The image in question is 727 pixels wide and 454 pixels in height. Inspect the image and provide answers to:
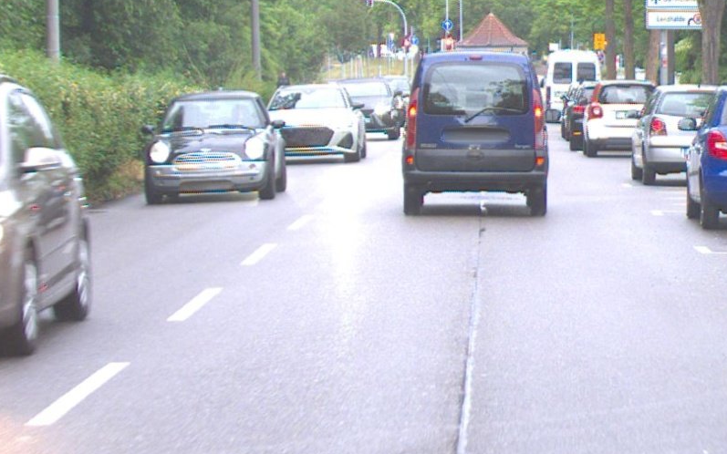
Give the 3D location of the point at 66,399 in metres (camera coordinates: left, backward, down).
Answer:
(1.40, -14.92, 0.81)

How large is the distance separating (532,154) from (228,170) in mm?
7835

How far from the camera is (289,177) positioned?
40919 millimetres

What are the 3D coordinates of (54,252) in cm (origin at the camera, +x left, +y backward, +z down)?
(175, -1789, 14)

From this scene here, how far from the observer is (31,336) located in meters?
17.9

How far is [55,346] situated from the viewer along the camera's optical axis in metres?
17.9

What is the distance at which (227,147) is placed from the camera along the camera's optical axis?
4099 centimetres

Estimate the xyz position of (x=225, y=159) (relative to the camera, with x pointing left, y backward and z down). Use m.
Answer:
(1.79, -40.84, -0.87)

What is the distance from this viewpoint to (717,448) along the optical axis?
510 inches

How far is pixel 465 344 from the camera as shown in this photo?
708 inches

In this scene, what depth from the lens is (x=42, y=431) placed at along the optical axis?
44.6 ft

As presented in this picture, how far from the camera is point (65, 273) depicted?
58.9ft

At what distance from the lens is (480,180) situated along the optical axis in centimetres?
3380
